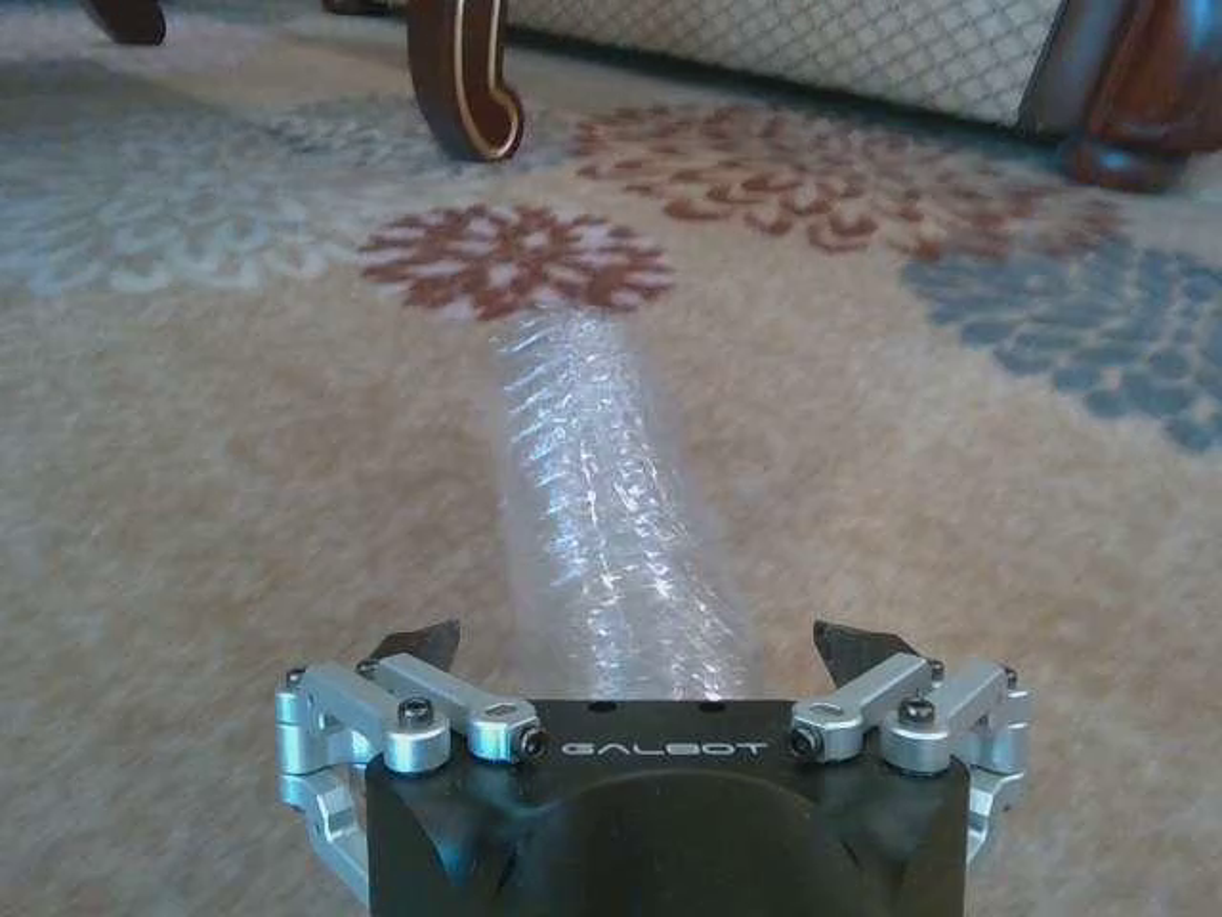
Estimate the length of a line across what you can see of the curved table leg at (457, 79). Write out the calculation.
True size: about 7.9 cm
Edges: (415, 87), (502, 72)
Apparent size = sqrt((502 - 415)^2 + (87 - 72)^2) = 88 px
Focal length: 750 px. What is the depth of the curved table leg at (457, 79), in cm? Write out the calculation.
Depth = focal length * true size / apparent size = 750 * 7.9 / 88 = 67.3 cm
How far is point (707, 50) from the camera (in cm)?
106.2
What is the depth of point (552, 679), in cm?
23.8
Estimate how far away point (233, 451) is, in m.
0.331
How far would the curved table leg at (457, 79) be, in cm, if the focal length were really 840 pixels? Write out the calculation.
Depth = focal length * true size / apparent size = 840 * 7.9 / 88 = 75.4 cm
